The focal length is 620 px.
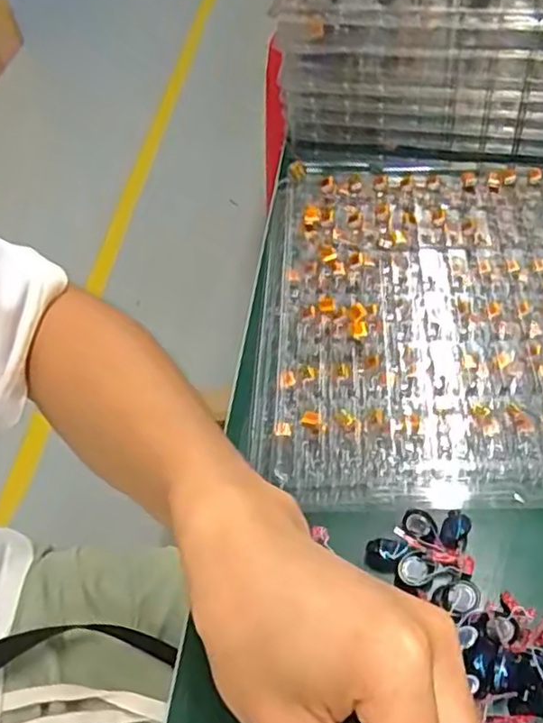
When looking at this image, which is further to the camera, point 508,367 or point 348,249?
point 348,249

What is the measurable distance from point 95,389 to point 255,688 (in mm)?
170

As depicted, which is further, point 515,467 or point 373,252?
point 373,252

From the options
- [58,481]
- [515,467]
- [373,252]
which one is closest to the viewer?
[515,467]

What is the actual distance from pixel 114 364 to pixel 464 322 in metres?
0.19

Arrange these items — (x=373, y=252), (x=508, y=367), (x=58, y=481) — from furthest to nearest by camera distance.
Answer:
(x=58, y=481), (x=373, y=252), (x=508, y=367)

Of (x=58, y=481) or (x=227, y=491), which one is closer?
(x=227, y=491)

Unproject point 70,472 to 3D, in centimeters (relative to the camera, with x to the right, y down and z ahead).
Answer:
(-35.2, 21.6, 121.9)

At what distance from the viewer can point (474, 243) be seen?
399 mm

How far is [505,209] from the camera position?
0.43 metres

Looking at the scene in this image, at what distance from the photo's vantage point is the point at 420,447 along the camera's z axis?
307 millimetres

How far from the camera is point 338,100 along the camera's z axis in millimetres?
490

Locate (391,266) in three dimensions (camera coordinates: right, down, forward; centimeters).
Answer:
(7.7, -5.6, 39.2)

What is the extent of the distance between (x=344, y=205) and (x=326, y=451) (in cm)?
20.0

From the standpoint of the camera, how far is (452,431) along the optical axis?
309 mm

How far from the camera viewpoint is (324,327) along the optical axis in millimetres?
371

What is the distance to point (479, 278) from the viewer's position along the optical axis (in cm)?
38.1

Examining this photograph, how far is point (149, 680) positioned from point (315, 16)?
0.47 meters

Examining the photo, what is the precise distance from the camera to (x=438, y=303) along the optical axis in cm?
36.8

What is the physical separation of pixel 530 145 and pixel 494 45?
0.251 ft

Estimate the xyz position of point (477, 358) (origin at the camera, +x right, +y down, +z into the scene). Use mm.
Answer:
(116, -1, 337)

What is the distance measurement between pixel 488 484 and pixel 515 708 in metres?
0.11

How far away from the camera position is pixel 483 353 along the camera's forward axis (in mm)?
339
